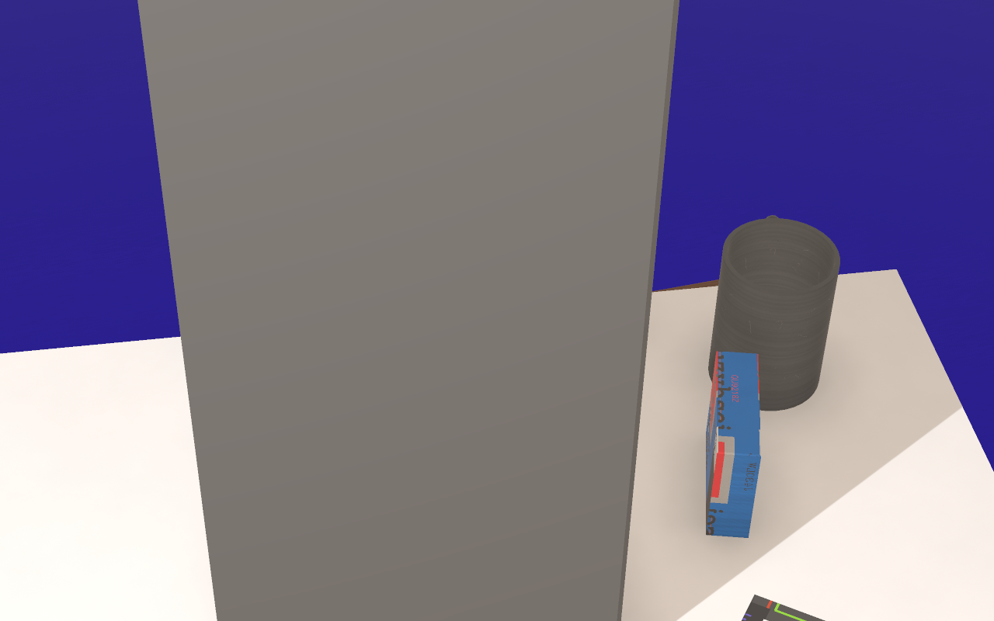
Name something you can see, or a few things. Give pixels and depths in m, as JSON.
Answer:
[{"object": "mug", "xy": [776, 313], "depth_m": 1.193}]

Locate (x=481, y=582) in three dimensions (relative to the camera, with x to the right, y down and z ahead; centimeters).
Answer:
(-0.9, 14.6, 102.4)

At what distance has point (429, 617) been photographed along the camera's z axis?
40.82 inches

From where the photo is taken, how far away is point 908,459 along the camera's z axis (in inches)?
48.00

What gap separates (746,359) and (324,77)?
46.5 cm

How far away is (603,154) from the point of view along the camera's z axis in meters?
0.842

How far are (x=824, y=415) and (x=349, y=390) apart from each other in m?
0.439

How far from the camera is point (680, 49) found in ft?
10.208

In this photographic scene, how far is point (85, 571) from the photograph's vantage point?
1140 millimetres

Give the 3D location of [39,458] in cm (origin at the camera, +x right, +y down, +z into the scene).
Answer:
(-28.9, 9.3, 120.8)

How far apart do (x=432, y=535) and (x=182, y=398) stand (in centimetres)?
31.4

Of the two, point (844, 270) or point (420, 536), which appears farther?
point (844, 270)

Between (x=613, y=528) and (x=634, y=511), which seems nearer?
(x=613, y=528)

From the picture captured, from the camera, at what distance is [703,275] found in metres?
2.693

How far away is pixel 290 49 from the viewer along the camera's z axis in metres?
0.780

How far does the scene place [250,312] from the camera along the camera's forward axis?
87.1cm

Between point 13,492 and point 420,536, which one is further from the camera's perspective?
point 13,492

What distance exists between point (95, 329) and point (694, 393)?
1.490m
